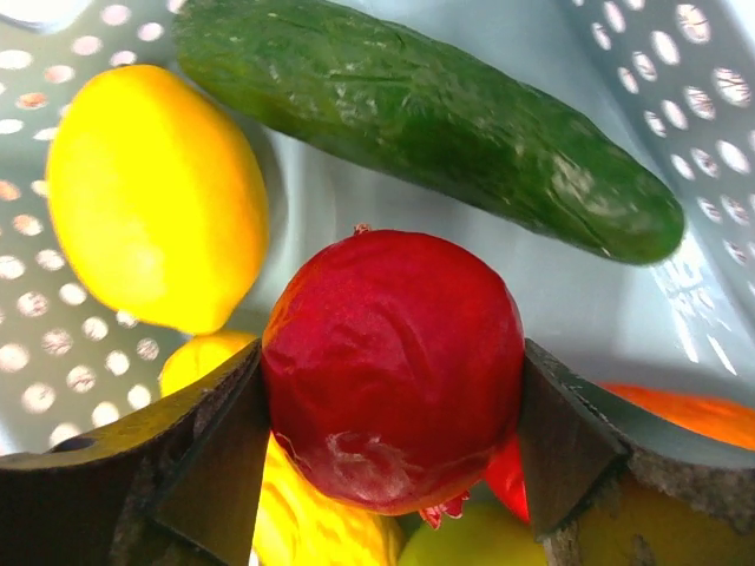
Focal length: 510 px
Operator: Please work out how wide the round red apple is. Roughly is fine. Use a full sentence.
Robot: A grasp on the round red apple requires a jaw opening of about 0.06 m.
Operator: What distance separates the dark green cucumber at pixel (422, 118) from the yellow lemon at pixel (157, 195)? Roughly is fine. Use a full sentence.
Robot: The straight-line distance between the dark green cucumber and the yellow lemon is 0.08 m.
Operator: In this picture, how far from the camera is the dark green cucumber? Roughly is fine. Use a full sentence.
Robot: The range from the camera to the dark green cucumber is 0.14 m.
